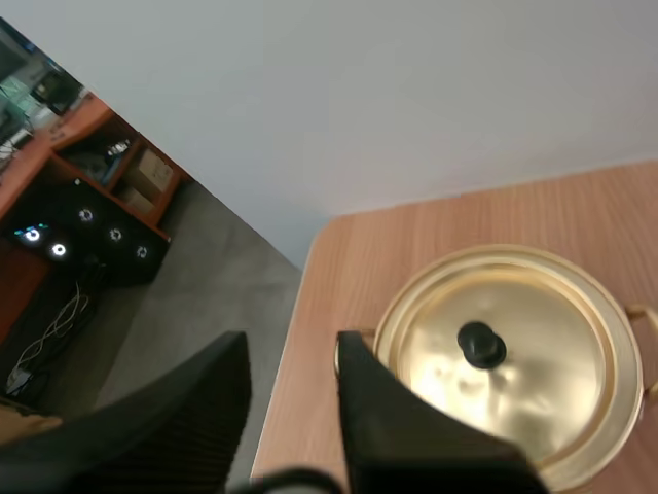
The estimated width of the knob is 3.3cm.
